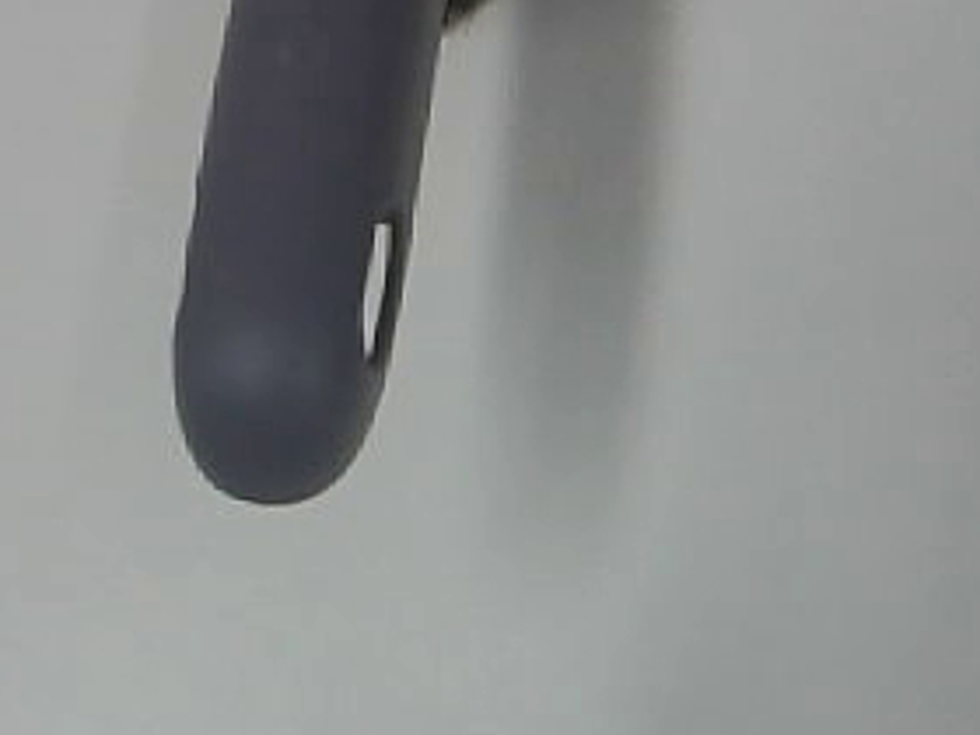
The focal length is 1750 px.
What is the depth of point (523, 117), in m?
0.370
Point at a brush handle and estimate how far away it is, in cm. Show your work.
Pixel: (313, 148)
Edges: (208, 136), (419, 168)
Span in pixels = sqrt((419 - 208)^2 + (168 - 136)^2) = 213 px
Actual span ≈ 2.9 cm
Distance = focal length * actual span / span in pixels = 1750 * 2.9 / 213 = 23.8 cm
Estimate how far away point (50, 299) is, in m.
0.374
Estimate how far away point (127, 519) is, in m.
0.366
